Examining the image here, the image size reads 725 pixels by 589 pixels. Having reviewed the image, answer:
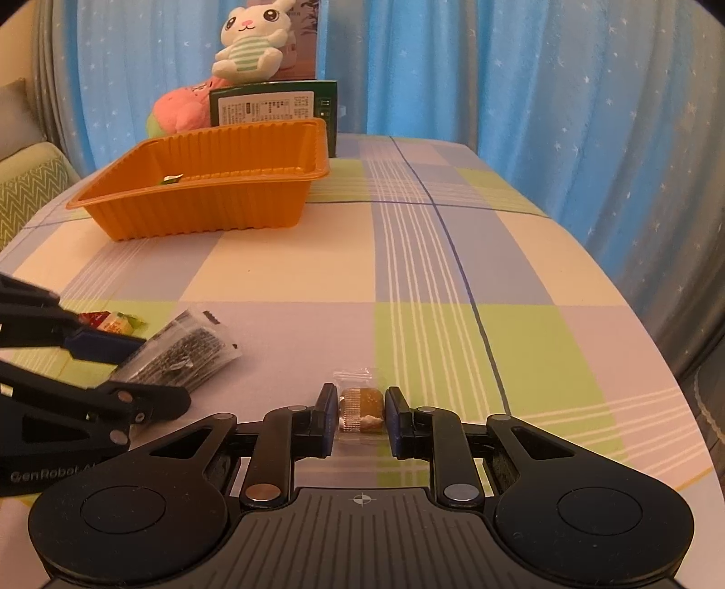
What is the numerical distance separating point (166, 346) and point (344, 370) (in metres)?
0.102

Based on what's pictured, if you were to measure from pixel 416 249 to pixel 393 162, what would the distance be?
266 mm

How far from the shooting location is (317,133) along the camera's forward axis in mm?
350

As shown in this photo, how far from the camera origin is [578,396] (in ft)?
0.576

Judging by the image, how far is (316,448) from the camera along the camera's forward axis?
0.089m

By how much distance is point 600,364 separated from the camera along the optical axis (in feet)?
0.638

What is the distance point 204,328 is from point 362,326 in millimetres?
98

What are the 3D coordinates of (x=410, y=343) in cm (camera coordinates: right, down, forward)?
(3.0, 1.9, 20.8)

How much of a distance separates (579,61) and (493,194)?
1.635 feet

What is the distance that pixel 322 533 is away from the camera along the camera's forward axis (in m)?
0.047

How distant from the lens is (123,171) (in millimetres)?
318

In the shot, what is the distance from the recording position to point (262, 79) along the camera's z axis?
1.432 feet

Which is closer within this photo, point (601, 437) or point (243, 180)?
point (601, 437)

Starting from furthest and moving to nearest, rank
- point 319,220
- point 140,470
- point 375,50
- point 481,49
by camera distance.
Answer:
point 375,50, point 481,49, point 319,220, point 140,470

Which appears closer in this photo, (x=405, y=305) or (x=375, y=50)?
(x=405, y=305)

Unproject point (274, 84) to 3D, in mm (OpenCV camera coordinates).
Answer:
(-129, -340, 411)

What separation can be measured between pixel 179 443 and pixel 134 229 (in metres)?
0.302

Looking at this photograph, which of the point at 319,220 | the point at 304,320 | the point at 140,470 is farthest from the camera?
the point at 319,220

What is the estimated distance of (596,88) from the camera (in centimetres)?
49.8

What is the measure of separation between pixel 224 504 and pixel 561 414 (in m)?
0.185

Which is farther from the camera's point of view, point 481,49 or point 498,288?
point 481,49

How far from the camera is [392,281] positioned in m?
0.256

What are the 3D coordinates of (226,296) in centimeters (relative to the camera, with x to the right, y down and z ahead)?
(-9.7, -1.2, 23.3)
